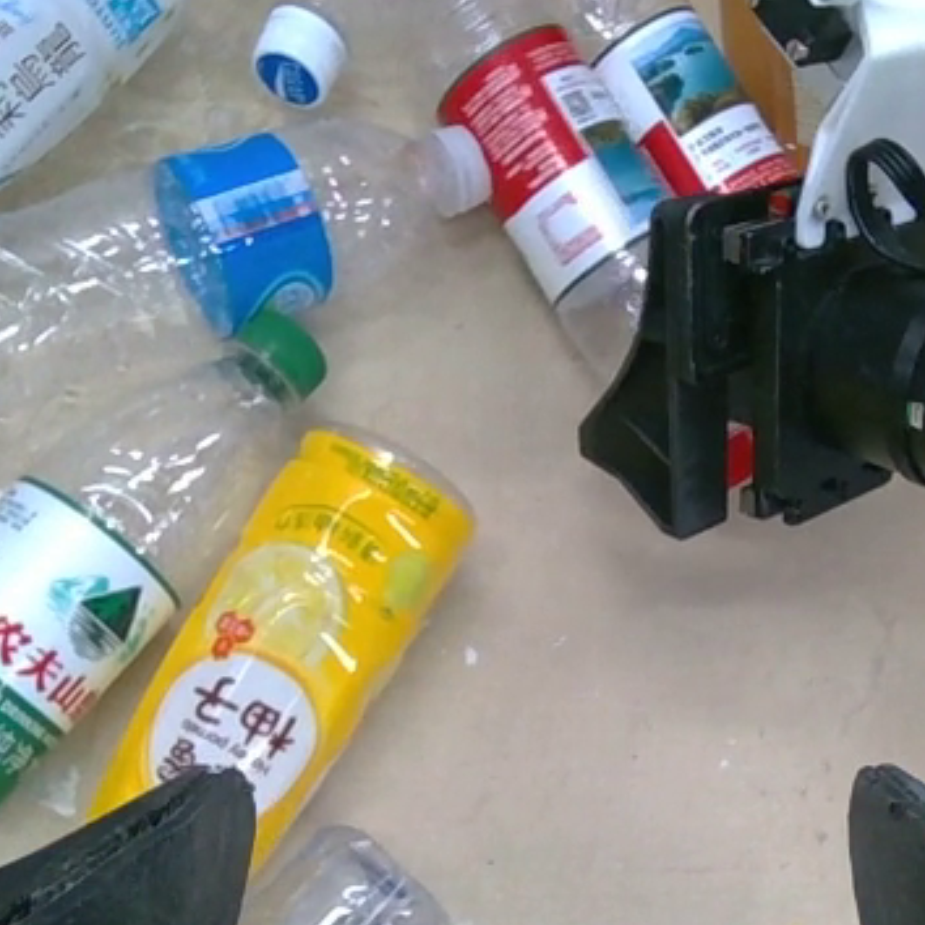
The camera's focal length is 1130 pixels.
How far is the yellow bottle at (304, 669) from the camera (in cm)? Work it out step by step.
Physical span ≈ 6.1 cm
Edge pixels: (199, 603), (365, 708)
Apparent span = √((365 - 199)² + (708 - 603)²) = 196 px
Distance from the camera = focal length × physical span / apparent span = 1130 × 6.1 / 196 = 35.2 cm
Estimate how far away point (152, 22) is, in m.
0.399
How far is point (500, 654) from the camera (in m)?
0.442
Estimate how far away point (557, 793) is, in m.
0.439
